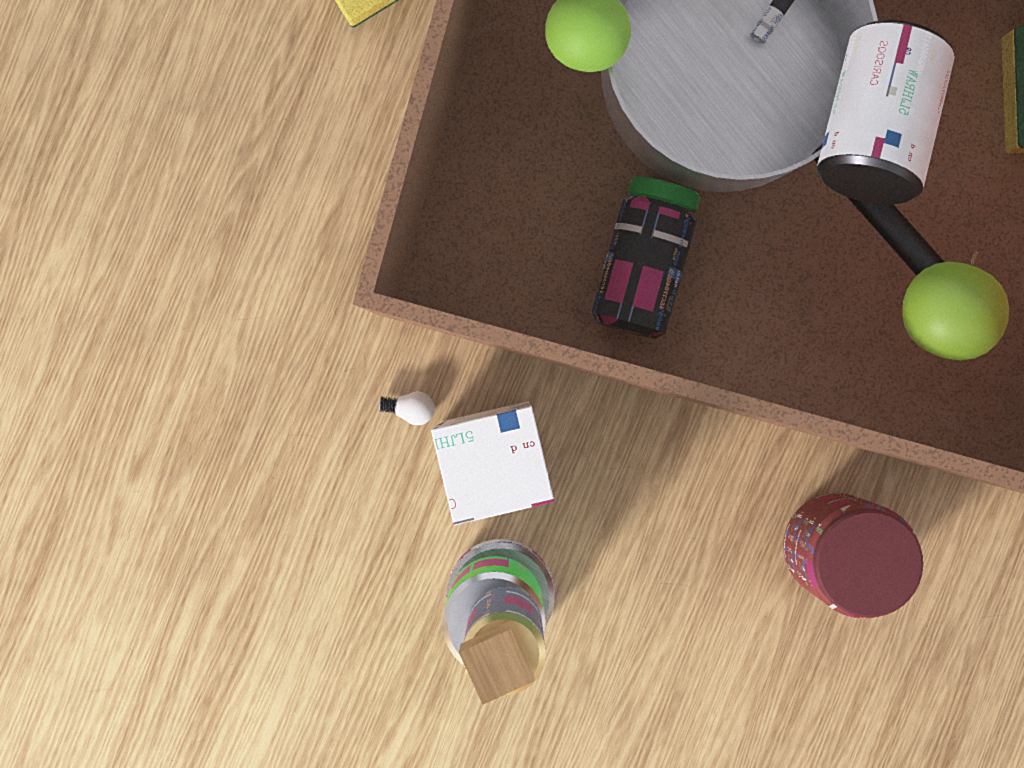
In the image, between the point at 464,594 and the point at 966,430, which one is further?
the point at 966,430

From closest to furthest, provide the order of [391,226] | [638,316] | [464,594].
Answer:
[391,226], [464,594], [638,316]

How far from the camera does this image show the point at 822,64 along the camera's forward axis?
1.337 meters

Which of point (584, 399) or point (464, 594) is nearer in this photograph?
point (464, 594)

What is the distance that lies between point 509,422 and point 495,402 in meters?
0.189

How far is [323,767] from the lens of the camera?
1.349 metres

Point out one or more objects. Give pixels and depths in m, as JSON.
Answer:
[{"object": "box", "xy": [492, 463], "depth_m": 1.158}, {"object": "bulb", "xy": [409, 407], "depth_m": 1.321}]

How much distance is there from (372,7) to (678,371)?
1.228 feet

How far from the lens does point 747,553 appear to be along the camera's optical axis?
1.348 m

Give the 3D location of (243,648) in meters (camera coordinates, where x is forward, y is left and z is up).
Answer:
(1.348, 0.215, -0.212)

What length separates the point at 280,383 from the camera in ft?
4.418

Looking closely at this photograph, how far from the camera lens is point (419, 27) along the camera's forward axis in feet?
4.410

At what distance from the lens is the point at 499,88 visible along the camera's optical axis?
1.342 meters

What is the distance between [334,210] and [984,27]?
538mm

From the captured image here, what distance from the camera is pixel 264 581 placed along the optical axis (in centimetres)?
134.8

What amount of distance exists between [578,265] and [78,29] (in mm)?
441

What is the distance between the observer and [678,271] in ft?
4.254

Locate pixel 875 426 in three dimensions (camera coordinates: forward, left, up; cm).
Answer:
(134.4, -29.0, -3.4)
